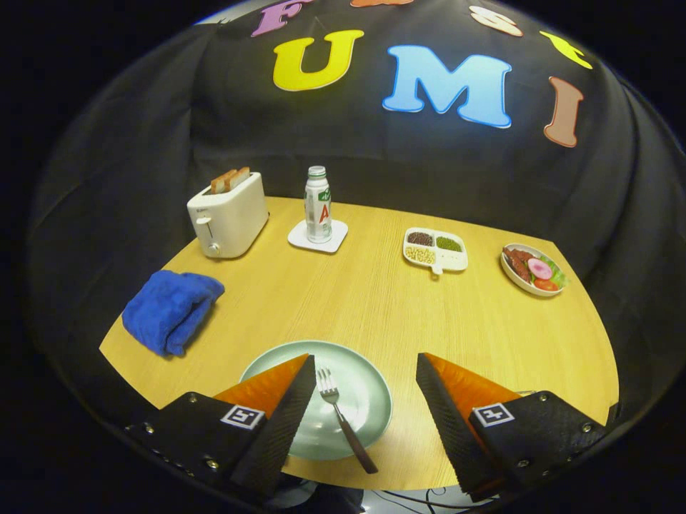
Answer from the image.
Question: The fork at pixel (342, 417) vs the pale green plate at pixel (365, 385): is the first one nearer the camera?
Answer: yes

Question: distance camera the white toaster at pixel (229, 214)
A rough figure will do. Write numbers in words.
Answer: four hundred one millimetres

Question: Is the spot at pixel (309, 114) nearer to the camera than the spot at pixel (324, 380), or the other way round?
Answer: the spot at pixel (324, 380)

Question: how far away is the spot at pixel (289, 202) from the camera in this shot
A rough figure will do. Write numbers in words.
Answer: seven hundred five millimetres

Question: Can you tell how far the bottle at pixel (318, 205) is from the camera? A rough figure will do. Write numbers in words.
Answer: four hundred fifty-four millimetres

